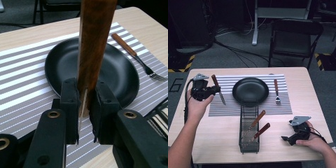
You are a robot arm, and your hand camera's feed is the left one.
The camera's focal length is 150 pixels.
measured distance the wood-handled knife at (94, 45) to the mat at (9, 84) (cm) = 28.3
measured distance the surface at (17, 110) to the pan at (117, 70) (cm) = 24.1
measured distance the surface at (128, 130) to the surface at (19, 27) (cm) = 154.1
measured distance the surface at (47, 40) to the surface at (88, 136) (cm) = 26.9
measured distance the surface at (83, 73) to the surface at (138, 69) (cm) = 35.4
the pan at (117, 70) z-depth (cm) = 37.3
